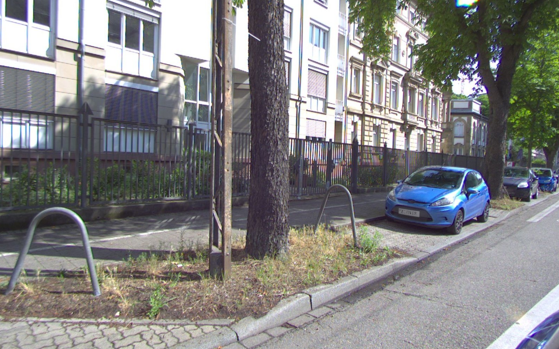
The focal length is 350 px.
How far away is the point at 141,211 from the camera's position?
292 inches

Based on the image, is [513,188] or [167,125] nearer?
[167,125]

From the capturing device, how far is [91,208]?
22.0ft

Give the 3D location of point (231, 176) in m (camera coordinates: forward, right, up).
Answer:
(3.84, -0.53, -0.02)

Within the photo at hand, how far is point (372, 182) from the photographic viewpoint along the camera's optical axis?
16262mm

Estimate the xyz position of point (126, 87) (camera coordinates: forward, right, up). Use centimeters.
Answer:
(1300, -592, 325)

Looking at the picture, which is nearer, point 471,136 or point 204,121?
point 204,121

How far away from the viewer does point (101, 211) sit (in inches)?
268

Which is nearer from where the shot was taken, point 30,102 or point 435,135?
point 30,102

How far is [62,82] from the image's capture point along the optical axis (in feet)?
37.0

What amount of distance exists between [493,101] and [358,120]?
12.7 m

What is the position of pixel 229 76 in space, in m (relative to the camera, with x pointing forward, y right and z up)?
(3.77, -0.55, 1.04)

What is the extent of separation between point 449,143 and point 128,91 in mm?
44779

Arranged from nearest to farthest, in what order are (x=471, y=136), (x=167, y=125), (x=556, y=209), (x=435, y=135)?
1. (x=167, y=125)
2. (x=556, y=209)
3. (x=435, y=135)
4. (x=471, y=136)

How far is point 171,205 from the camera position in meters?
8.00

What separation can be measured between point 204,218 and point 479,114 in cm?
5059

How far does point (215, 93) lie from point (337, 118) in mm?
20550

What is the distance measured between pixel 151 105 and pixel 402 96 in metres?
23.8

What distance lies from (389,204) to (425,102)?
29600 mm

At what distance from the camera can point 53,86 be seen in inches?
439

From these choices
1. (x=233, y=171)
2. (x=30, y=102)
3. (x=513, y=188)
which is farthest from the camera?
(x=513, y=188)

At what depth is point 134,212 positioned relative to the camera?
733 centimetres

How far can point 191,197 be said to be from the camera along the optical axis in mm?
8621
